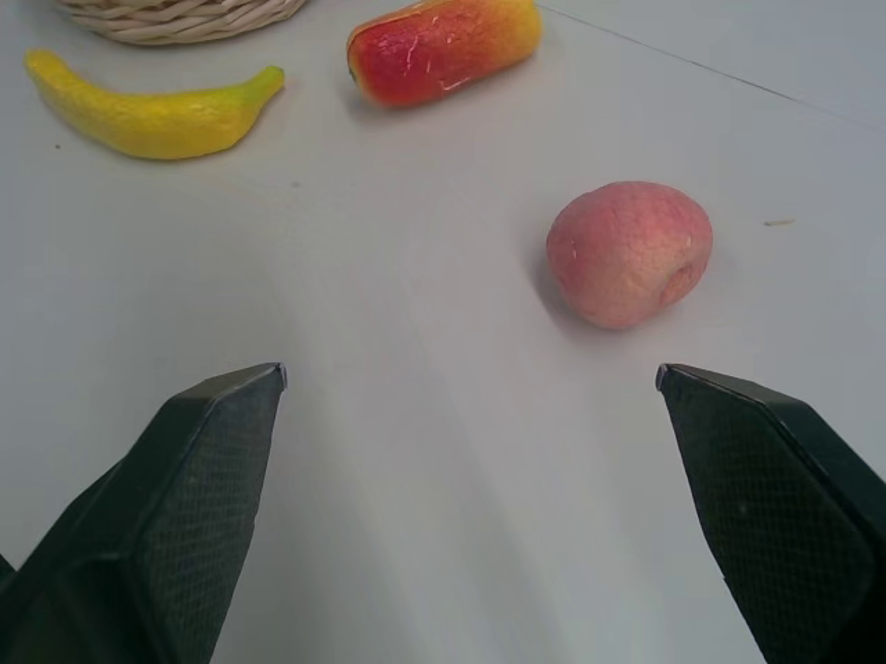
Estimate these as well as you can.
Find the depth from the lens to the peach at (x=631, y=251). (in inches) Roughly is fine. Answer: 8 inches
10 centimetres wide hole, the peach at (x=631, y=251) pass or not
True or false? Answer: true
